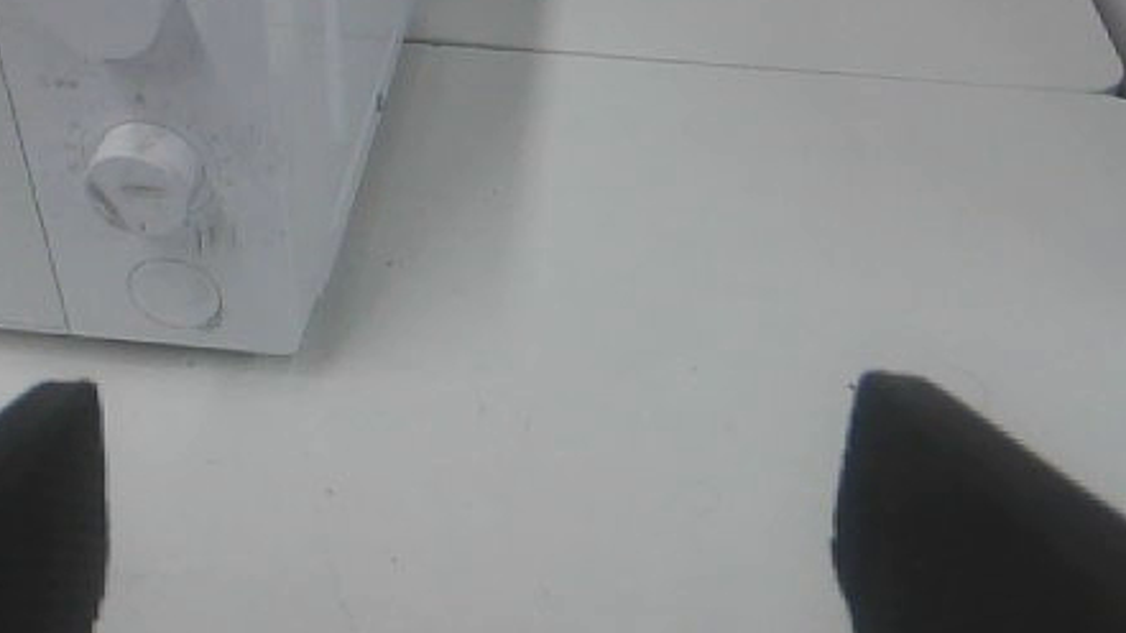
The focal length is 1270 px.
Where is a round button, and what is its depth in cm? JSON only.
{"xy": [174, 294], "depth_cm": 48.3}
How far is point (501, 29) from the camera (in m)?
0.717
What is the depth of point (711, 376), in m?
0.518
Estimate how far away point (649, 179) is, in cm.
61.8
